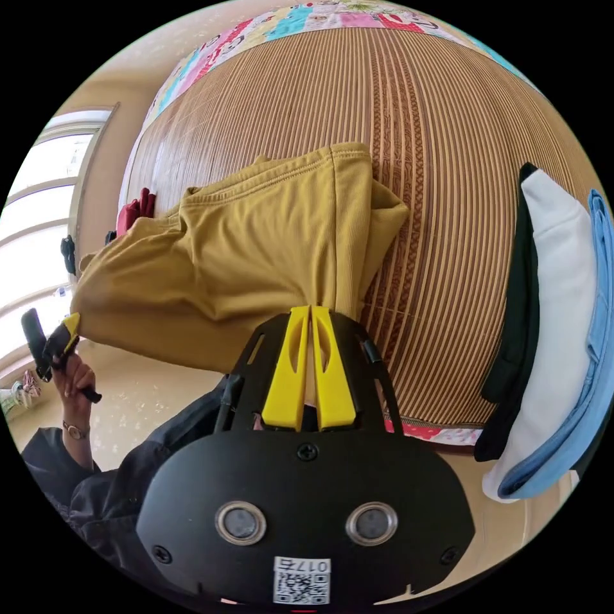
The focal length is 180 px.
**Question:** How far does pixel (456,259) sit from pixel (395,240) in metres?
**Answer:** ~0.088 m

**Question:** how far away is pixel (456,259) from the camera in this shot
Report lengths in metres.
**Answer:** ~0.184 m

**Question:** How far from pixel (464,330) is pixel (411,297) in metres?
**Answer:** ~0.095 m

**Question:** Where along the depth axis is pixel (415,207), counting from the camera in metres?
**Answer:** ~0.191 m

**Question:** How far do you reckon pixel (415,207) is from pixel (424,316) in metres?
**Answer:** ~0.146 m

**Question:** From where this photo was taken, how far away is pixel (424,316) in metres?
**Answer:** ~0.215 m

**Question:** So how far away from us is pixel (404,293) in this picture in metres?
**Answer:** ~0.221 m

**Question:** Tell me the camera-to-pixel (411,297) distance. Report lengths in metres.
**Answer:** ~0.218 m

